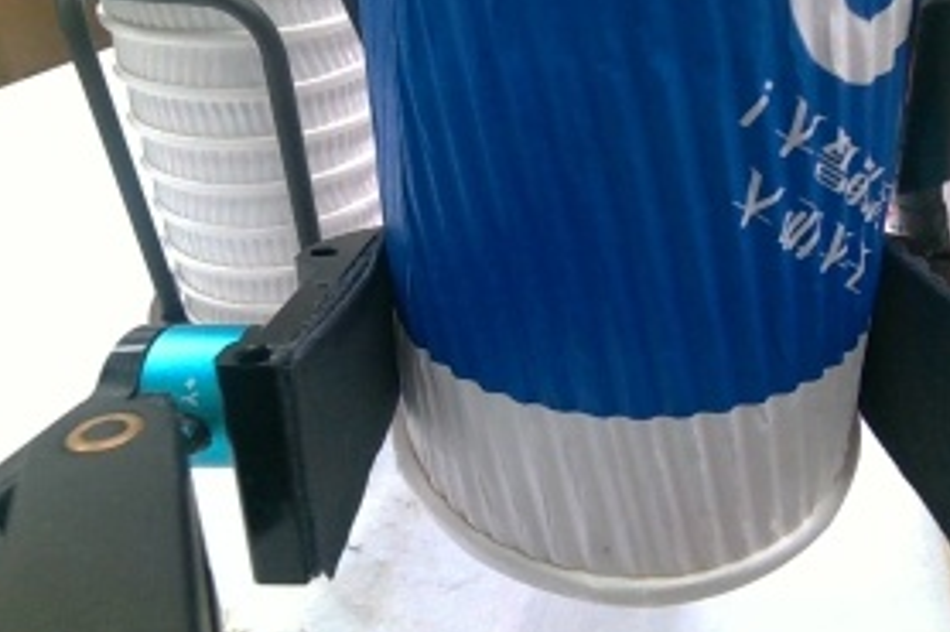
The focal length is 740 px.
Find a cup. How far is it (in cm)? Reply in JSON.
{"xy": [637, 206], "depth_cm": 6.8}
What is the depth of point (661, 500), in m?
0.081
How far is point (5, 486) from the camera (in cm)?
6.7
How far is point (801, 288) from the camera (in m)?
0.074
